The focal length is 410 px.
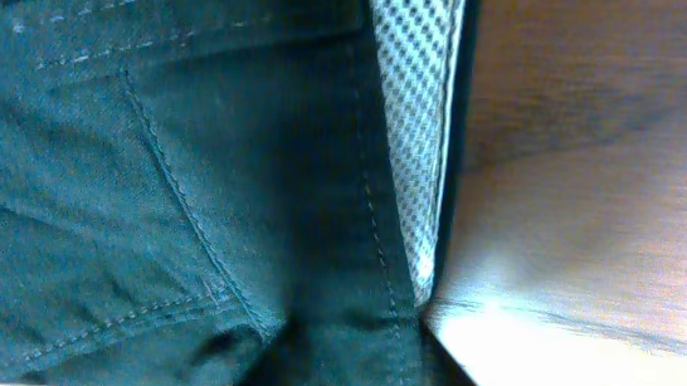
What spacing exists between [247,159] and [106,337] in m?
0.073

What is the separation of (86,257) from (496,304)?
0.308ft

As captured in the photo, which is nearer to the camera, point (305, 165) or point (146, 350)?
point (305, 165)

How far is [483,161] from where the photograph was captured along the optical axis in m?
0.069

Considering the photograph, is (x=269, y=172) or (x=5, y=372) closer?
(x=269, y=172)

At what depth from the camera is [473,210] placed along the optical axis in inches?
2.93

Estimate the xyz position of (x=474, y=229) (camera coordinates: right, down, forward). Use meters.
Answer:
(0.025, 0.007, 0.077)

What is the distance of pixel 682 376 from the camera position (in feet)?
0.280

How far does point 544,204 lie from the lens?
0.071 meters

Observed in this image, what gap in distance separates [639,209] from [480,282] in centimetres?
3.1

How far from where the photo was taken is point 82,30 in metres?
0.069

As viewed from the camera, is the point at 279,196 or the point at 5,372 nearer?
the point at 279,196

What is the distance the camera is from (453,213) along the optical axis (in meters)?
0.075

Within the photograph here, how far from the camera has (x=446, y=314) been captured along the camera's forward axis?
89 millimetres

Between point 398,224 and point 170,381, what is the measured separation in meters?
0.085

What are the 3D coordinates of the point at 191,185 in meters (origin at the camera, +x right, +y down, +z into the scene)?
(-0.029, -0.001, 0.079)

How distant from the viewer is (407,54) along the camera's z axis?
0.061m
